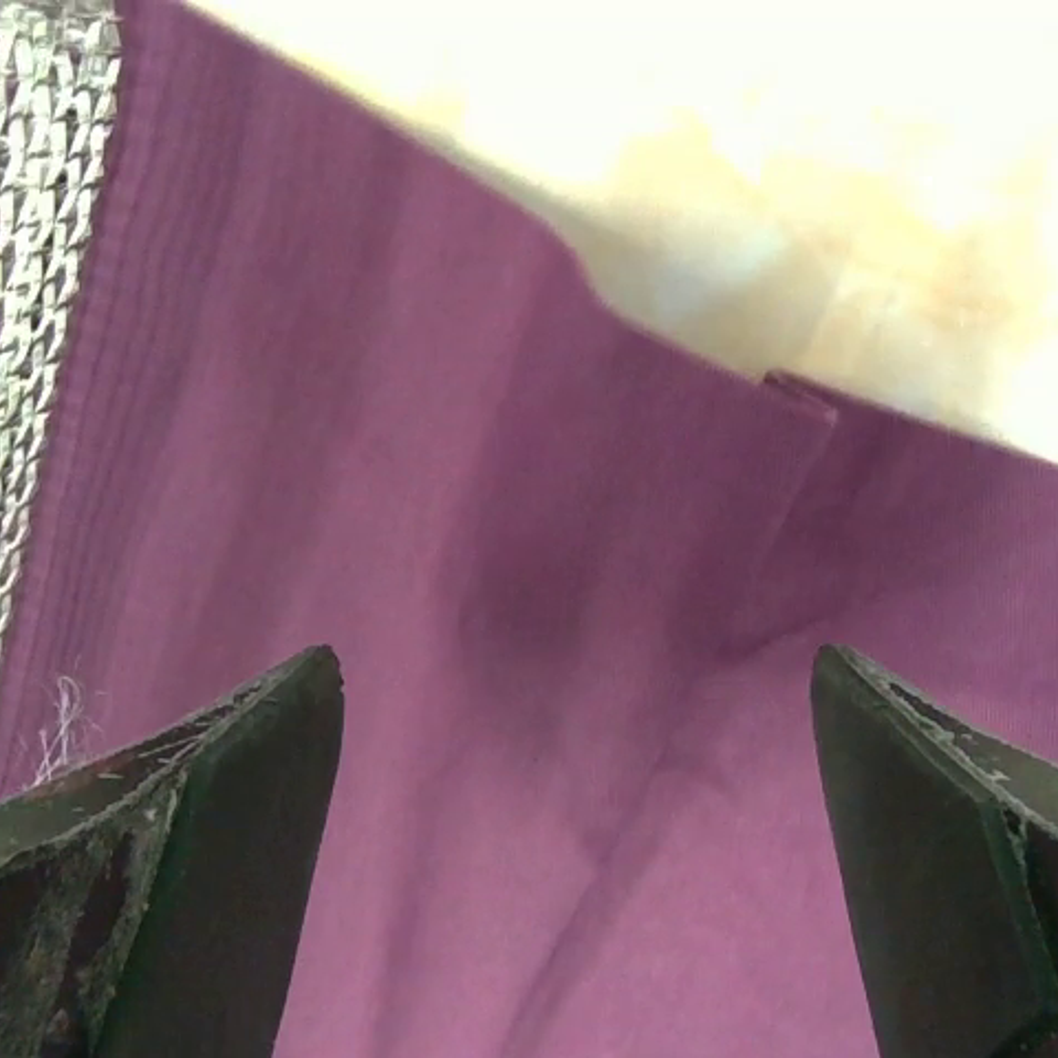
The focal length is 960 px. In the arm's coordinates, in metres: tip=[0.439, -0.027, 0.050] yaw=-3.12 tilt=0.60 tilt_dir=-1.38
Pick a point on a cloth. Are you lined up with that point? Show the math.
Cloth: pixel (391, 461)
Going straight down, the gripper lands at: (596, 608)
Offset right in the picture ≈ -0.037 m
Offset up in the picture ≈ 0.026 m
Picture right, in the arm's axes = (cos(yaw), sin(yaw)) = (cos(-3.12), sin(-3.12)) = (-1.000, -0.022)
Picture up, in the arm's axes = (-sin(yaw), cos(yaw)) = (0.022, -1.000)
Move = offset right × picture right + offset up × picture up = -0.037 × (-1.000, -0.022) + 0.026 × (0.022, -1.000) = (0.038, -0.025) m
Goal = tip + move = (0.439, -0.027) + (0.038, -0.025) = (0.477, -0.052) m
Distance to move = √(0.038² + (-0.025)²) = 0.045 m
Lined up (within 0.02 m)? 0.045 ≥ 0.02, so no
